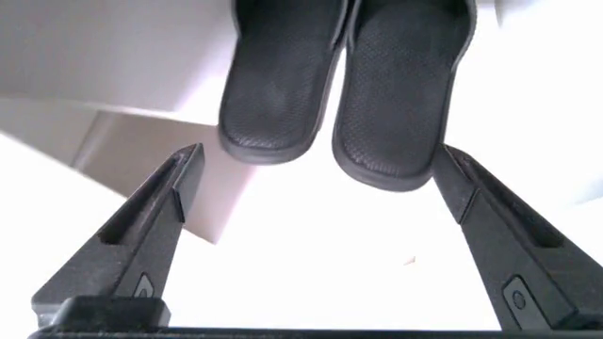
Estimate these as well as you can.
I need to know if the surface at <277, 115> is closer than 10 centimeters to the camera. nope
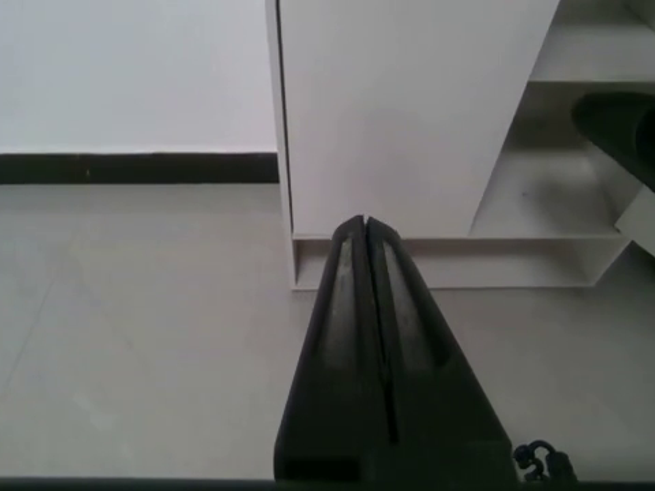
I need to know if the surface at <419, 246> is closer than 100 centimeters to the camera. yep
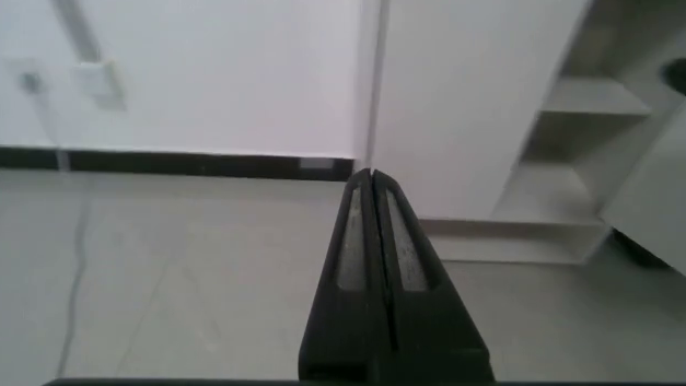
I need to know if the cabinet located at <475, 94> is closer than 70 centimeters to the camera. yep
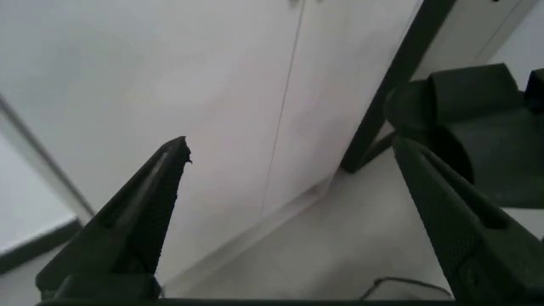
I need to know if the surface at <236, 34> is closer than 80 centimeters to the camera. yep
